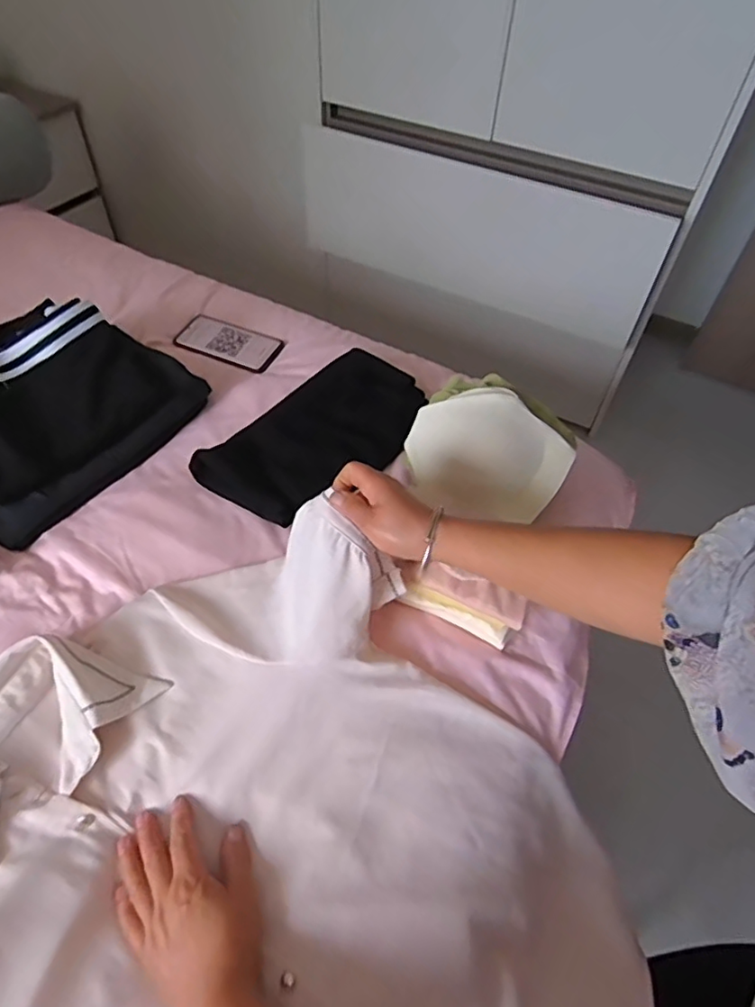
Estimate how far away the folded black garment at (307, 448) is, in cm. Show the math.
Edge pixels: (229, 501), (414, 378)
Physical size parallel to the image plane ≈ 29.2 cm
Apparent size = √((414 − 229)² + (501 − 378)²) = 222 px
Focal length ≈ 580 px
Depth = focal length × physical size ÷ apparent size = 580 × 29.2 ÷ 222 = 76.3 cm
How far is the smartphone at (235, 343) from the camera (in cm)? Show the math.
Edge pixels: (183, 328), (274, 359)
Physical size parallel to the image plane ≈ 15.3 cm
Apparent size = √((274 − 183)² + (359 − 328)²) = 96 px
Depth = focal length × physical size ÷ apparent size = 580 × 15.3 ÷ 96 = 92.4 cm
